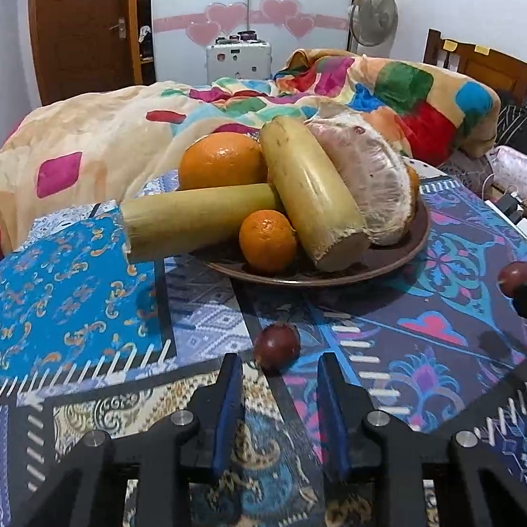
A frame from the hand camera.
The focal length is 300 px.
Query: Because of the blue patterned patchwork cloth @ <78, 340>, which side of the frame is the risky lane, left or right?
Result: Left
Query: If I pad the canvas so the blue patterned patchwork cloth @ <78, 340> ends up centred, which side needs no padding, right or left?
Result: Right
